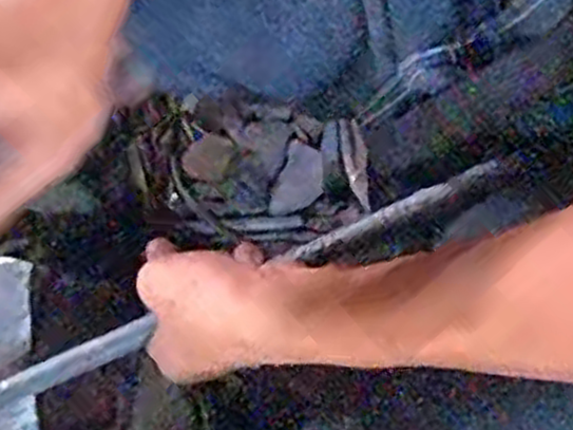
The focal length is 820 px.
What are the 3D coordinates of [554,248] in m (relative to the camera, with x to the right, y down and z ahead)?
(0.103, 0.013, 0.305)

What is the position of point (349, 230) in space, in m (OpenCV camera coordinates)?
(0.034, 0.009, 0.424)

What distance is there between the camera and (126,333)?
45.2 centimetres

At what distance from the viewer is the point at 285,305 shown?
0.37m

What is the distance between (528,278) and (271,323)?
0.390 feet

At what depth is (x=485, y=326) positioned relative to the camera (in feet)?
1.01

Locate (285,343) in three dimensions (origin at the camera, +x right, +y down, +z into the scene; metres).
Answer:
(0.001, 0.057, 0.362)

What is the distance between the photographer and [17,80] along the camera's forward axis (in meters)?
0.29

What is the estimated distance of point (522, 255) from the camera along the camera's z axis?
31.4 cm

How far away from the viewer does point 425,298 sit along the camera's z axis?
326 millimetres

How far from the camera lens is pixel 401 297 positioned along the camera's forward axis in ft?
1.09

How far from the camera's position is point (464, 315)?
1.030 feet

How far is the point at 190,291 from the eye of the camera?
0.41m
